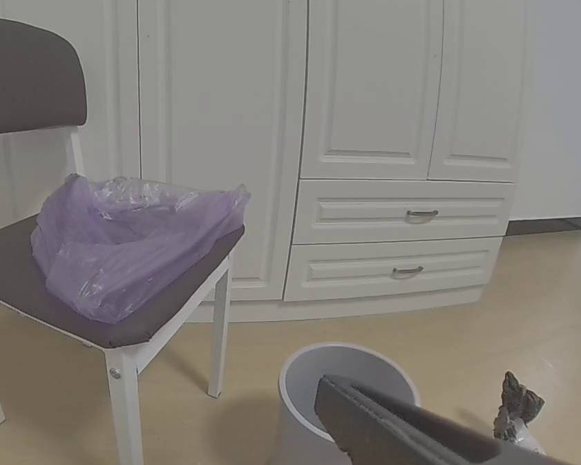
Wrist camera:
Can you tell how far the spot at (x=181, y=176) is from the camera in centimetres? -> 83.9 cm
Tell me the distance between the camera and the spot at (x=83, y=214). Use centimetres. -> 39.3 cm
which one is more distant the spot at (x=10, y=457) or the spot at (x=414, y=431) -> the spot at (x=10, y=457)
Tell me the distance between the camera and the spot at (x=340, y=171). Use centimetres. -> 96.7 cm
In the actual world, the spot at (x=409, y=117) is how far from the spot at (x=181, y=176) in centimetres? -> 62.9 cm
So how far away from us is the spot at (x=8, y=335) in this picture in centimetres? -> 78.2 cm
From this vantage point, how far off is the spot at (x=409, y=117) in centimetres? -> 97.6 cm
